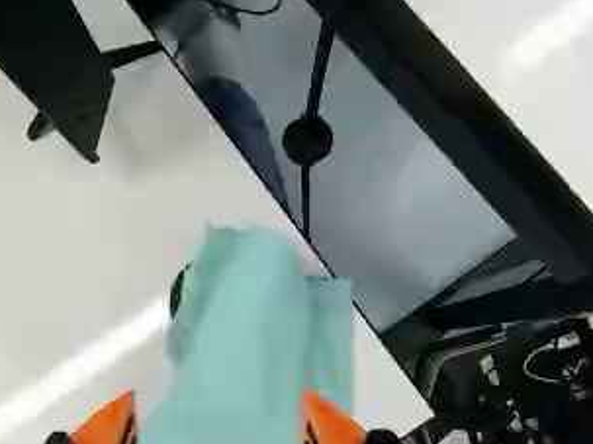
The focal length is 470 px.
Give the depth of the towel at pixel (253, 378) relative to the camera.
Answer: 14.5 inches
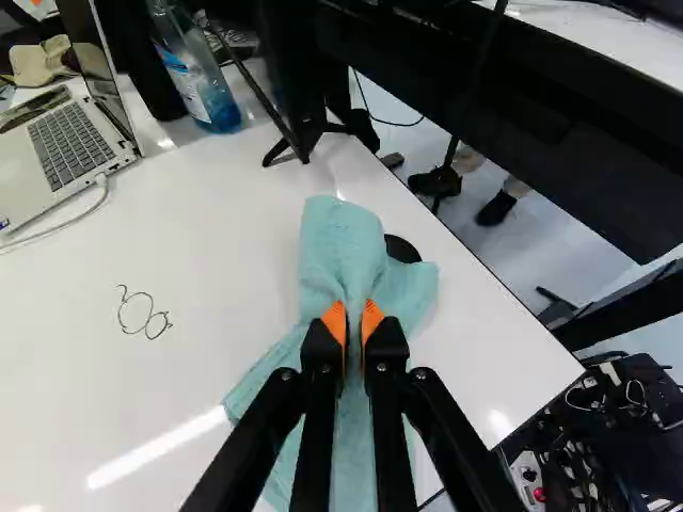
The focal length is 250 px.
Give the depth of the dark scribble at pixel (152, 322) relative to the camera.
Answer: 10.4 inches
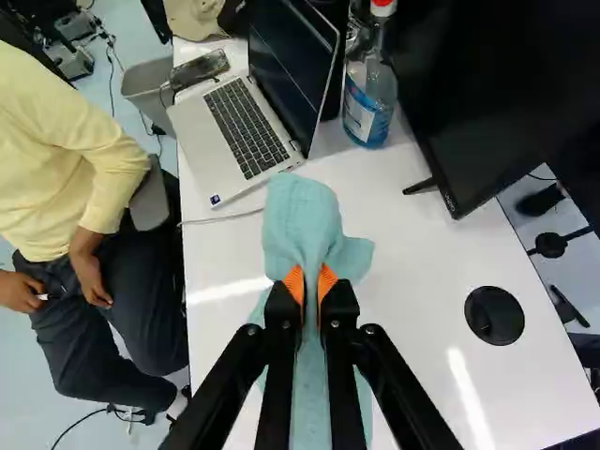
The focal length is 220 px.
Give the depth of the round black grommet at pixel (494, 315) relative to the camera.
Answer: 13.8 inches
